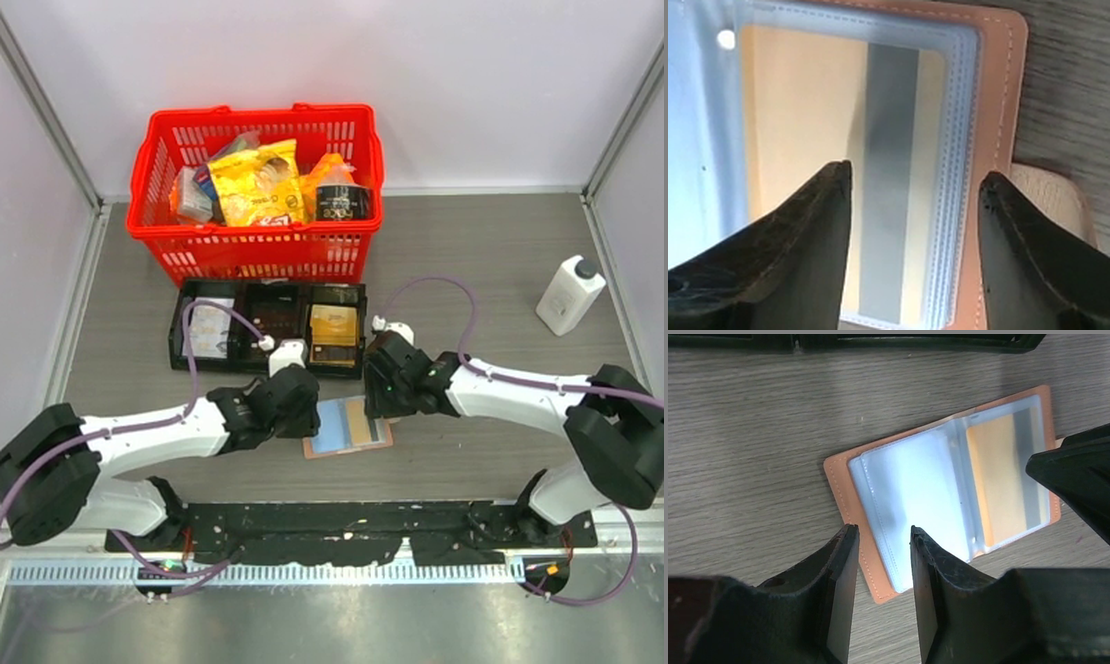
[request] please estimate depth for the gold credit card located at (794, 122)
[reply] Approx. 6.4 inches.
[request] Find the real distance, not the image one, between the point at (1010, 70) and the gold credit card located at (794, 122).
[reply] Approx. 2.3 inches.
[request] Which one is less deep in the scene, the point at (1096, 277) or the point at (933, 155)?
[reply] The point at (1096, 277).
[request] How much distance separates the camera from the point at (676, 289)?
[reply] Approx. 3.0 inches.
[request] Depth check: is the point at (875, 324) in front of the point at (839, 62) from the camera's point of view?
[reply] Nope.
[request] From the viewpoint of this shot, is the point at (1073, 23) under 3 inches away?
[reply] Nope.
